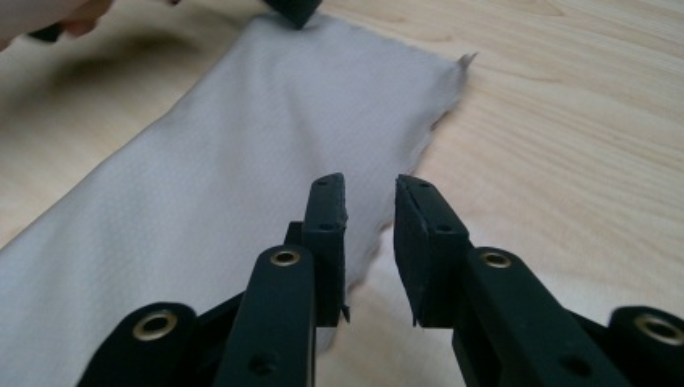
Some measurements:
Let me check the distance from the spot at pixel (428, 57) to the spot at pixel (133, 152). (in m) Just the number.

0.17

What's the distance between the spot at pixel (378, 42) and the spot at pixel (91, 94), in m? Just the number.

0.17

Of the spot at pixel (400, 253) and the spot at pixel (496, 168), which sits deeper in the scene?

spot at pixel (496, 168)

